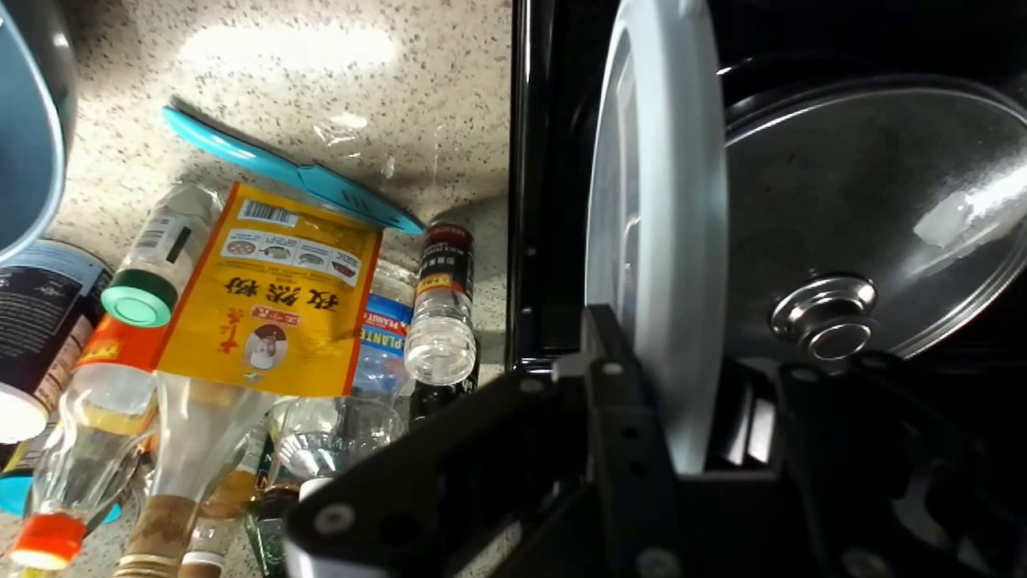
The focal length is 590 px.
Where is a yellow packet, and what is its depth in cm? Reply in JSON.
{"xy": [269, 319], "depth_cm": 39.5}
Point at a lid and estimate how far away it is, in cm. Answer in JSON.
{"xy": [140, 295], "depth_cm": 37.5}
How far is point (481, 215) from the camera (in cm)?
48.0
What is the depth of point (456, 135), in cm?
42.5
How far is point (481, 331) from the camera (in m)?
0.59
